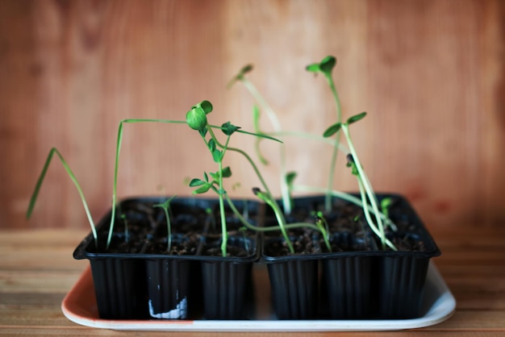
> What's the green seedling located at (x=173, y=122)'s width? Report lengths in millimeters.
120 mm
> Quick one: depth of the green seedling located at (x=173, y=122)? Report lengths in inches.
24.4 in
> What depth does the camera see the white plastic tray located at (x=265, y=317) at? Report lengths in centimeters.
67.5 cm
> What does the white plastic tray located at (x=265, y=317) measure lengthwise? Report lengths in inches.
11.9 in
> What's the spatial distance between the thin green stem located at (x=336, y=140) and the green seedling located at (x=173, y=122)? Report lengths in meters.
0.202 m
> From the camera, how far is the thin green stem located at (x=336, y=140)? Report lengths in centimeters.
76.9 cm
